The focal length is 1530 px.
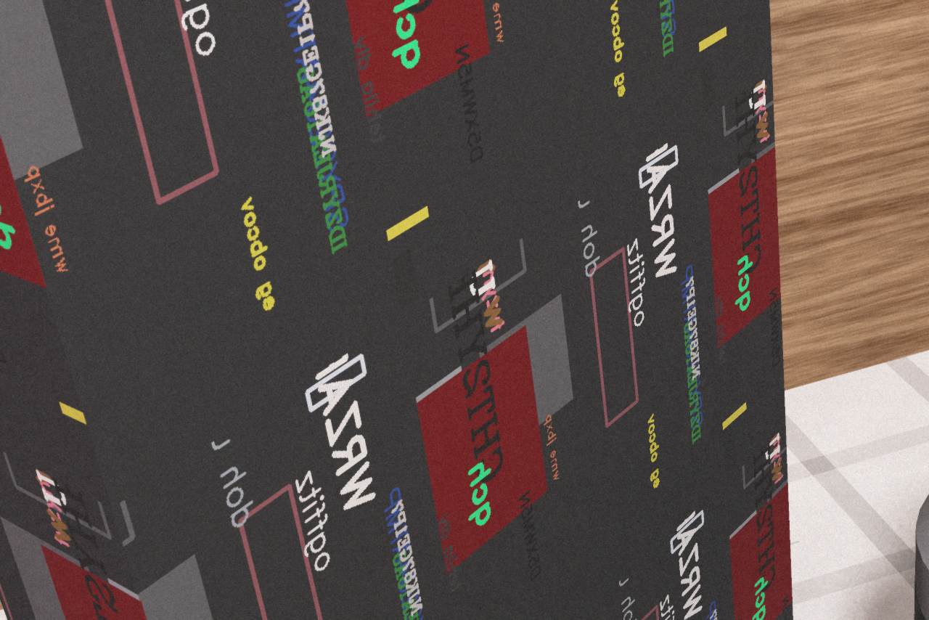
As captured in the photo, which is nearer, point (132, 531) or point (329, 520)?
point (132, 531)

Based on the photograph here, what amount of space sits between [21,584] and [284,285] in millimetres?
76

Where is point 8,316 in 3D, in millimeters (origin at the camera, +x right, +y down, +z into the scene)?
(-67, 1, 226)

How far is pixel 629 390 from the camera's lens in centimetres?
33.5

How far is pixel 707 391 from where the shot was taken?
36.1 centimetres

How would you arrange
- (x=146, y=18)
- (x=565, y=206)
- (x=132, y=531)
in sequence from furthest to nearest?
(x=565, y=206)
(x=132, y=531)
(x=146, y=18)

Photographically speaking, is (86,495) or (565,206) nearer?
(86,495)

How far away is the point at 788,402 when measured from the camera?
537 mm

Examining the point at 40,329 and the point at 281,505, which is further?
the point at 281,505

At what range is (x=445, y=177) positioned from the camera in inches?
10.71

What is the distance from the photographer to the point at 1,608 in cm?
66.6

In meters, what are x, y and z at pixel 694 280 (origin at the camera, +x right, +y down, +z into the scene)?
(0.052, -0.007, 0.344)

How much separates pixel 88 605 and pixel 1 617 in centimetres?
25.4

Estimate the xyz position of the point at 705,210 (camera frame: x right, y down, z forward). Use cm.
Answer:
(5.4, -2.2, 34.1)

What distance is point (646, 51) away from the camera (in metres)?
0.31

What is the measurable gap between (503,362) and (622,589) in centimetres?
8.2

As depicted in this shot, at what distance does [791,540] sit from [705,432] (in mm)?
122

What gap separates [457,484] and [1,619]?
25.1 cm

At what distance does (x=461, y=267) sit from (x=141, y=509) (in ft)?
0.25

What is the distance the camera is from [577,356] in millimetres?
316

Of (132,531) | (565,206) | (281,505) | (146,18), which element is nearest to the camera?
(146,18)

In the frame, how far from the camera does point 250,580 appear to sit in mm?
259

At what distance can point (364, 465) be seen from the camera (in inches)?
10.79
